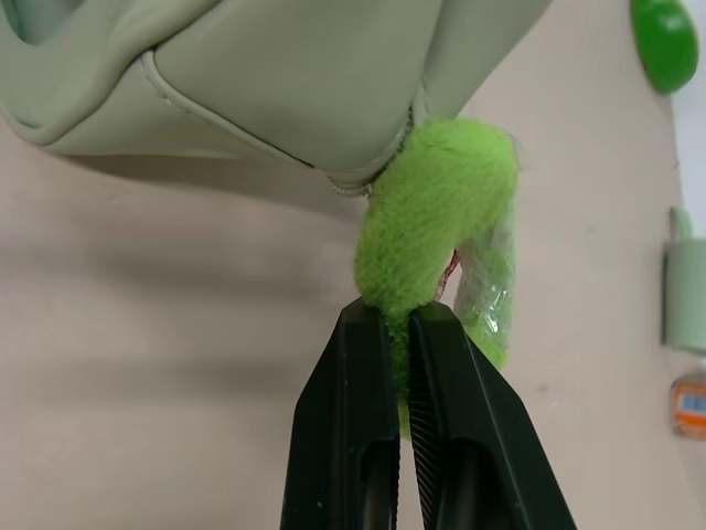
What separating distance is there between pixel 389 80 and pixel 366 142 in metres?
0.012

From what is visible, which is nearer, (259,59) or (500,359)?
(259,59)

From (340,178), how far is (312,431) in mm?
54

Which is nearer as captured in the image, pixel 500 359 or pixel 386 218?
pixel 386 218

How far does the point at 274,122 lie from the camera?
0.272 feet

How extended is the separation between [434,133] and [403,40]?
0.057ft

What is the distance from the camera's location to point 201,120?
0.270 feet

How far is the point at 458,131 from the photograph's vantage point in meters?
0.085

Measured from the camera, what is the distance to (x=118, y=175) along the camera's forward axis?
0.127 metres

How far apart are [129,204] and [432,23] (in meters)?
0.100

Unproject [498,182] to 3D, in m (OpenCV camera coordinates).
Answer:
(0.029, -0.016, 0.085)

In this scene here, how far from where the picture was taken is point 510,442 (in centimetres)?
6.1

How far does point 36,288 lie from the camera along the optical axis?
0.116 meters

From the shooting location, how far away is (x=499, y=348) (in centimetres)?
11.5

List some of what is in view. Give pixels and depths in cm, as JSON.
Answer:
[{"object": "green plush keychain", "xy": [435, 211], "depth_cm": 8.2}]

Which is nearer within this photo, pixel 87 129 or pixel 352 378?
pixel 352 378

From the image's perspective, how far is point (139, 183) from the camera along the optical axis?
13.2 centimetres

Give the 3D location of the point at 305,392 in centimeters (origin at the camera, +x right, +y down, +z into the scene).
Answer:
(-0.7, 2.0, 6.9)
